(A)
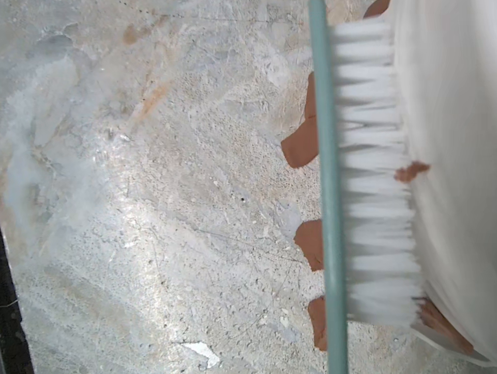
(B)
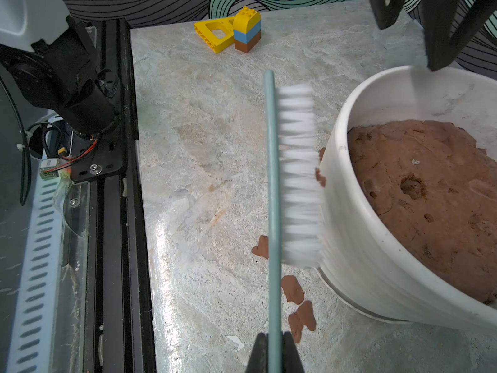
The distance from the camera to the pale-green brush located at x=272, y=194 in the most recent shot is 0.085 metres.
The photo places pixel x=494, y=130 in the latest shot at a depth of 0.162 metres.
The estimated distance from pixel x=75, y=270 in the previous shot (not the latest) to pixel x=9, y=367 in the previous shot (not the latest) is 0.060 metres.
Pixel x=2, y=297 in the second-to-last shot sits 0.232 metres from the camera.
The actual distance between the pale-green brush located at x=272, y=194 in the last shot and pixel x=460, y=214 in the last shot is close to 0.166 metres.
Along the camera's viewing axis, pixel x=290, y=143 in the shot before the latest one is 0.204 metres out.
